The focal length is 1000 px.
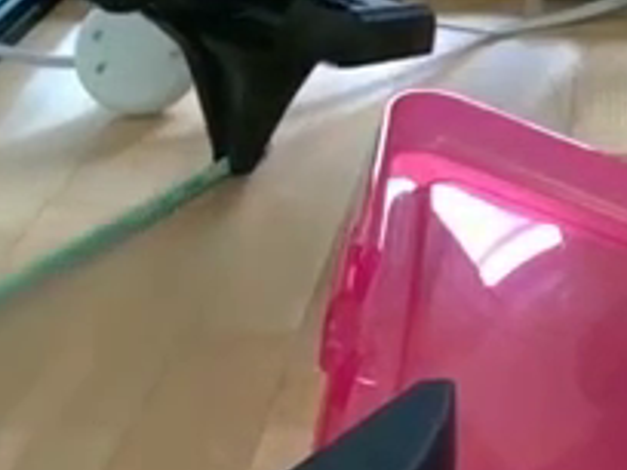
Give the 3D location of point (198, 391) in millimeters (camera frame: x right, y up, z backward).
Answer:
(-39, -56, -368)

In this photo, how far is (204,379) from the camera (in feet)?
1.227

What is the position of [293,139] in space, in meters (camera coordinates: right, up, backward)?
(-0.008, 0.047, -0.502)

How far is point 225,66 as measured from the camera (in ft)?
1.402

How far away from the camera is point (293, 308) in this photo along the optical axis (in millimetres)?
396

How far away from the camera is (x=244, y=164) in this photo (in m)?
0.466

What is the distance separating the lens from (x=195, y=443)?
1.140 feet

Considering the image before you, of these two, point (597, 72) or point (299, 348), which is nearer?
point (299, 348)

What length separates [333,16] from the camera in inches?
15.70

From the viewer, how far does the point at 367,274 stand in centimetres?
24.9

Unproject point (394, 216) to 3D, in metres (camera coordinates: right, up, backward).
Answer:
(0.024, 0.005, -0.286)

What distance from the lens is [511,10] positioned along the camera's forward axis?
0.582 metres

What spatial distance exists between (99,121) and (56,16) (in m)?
0.147

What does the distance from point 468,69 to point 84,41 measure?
0.201 meters

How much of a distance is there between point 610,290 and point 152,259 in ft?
0.666

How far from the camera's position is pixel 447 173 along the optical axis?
31.9 centimetres

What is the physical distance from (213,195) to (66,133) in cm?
11.0

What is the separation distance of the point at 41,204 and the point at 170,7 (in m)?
0.127

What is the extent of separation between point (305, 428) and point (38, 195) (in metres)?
0.213
